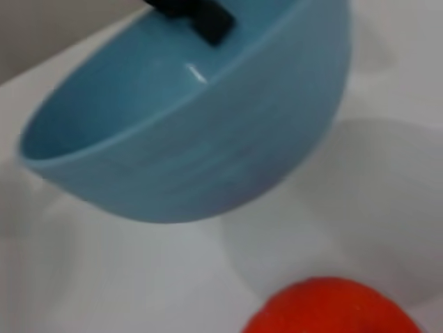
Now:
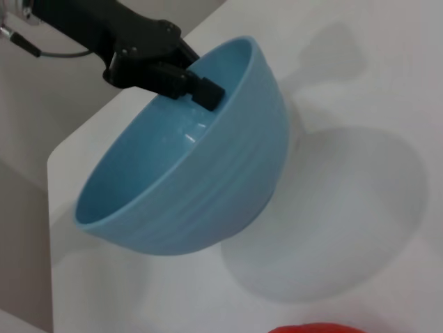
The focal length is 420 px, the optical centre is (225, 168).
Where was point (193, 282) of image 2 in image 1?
[123, 284]
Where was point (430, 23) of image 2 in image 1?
[426, 39]
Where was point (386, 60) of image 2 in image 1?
[374, 70]
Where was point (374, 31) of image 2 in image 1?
[363, 36]
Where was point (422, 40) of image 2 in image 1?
[415, 56]
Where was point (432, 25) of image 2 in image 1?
[428, 42]
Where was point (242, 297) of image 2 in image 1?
[179, 312]
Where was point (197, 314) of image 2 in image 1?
[122, 323]
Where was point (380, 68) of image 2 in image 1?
[366, 77]
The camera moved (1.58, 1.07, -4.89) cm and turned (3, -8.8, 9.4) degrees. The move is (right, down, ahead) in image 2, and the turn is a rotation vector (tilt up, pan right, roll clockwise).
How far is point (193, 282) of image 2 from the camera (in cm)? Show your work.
Match in image 1: (123, 284)
Lens distortion: small
With the camera's turn undone = (123, 284) rotated by (-3, 8.8, -9.4) degrees = (210, 315)
Shift in y = 315 - 282 = 33 px
Pixels from centre = 315 - 168 = 147 px
Depth = (focal length * move down - pixels from centre * move ahead) / shift = (420 * 1.07 - 147 * (-4.89)) / 33 = (449.4 - (-718.83)) / 33 = 1168.23 / 33 = 35.4 cm
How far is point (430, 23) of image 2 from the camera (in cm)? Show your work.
Match in image 1: (426, 39)
Lens distortion: small
With the camera's turn undone = (426, 39) rotated by (-3, 8.8, -9.4) degrees = (483, 14)
Shift in x = 483 - 430 = 53 px
Pixels from centre = 483 - 225 = 258 px
Depth = (focal length * move right - pixels from centre * move ahead) / shift = (420 * 1.58 - 258 * (-4.89)) / 53 = (663.6 - (-1261.62)) / 53 = 1925.22 / 53 = 36.3 cm
